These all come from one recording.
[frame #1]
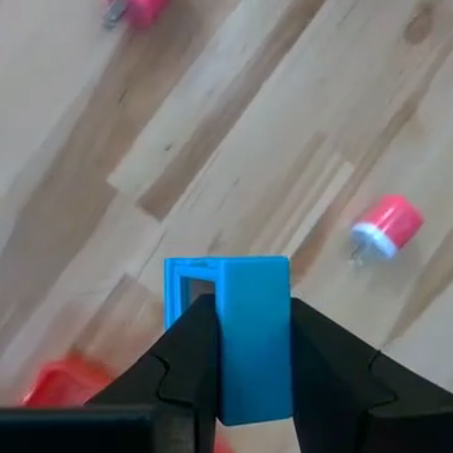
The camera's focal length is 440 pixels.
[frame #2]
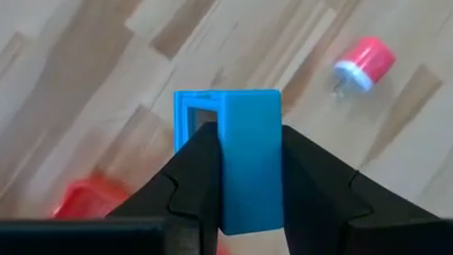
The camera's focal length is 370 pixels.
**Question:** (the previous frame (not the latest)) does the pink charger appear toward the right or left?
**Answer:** right

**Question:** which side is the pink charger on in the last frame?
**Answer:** right

